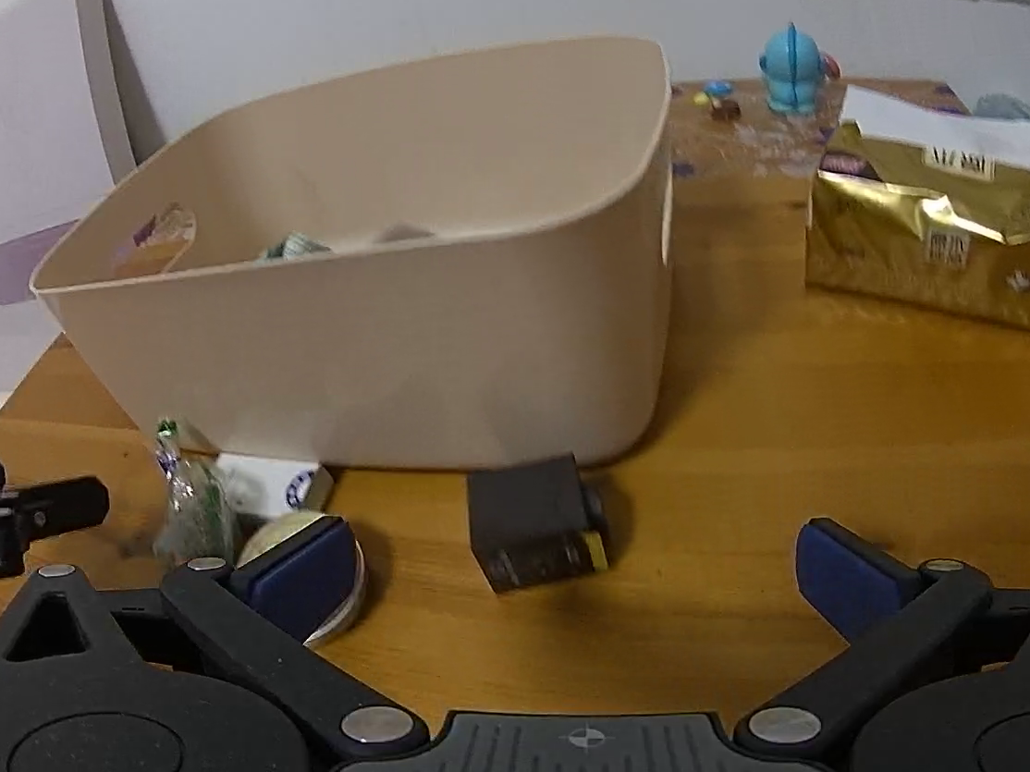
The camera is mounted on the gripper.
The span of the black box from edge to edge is 0.045 metres.
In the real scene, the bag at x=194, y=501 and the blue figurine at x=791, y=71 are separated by 0.481 metres, point to point.
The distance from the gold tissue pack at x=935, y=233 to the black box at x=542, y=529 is 0.211 metres.
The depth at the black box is 0.219 metres.
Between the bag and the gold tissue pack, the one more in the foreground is the bag.
